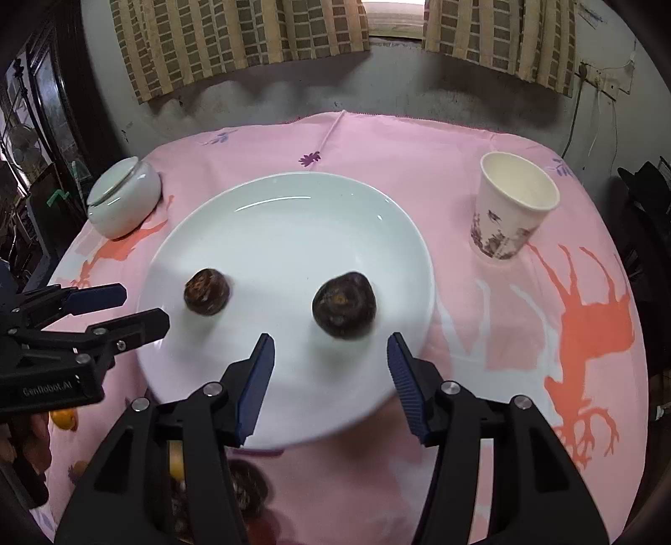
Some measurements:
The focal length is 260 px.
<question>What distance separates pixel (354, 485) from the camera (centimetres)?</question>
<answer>Close to 12.6 centimetres.</answer>
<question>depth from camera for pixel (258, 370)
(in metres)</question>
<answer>Depth: 0.092 metres.</answer>
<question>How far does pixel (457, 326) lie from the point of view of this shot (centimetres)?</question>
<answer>It's 17.8 centimetres away.</answer>
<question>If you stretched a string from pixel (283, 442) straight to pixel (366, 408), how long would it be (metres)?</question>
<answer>It's about 0.051 metres.</answer>
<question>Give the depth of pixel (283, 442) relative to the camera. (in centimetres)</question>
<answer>Close to 12.0 centimetres.</answer>
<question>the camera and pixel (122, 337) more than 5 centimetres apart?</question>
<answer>yes</answer>
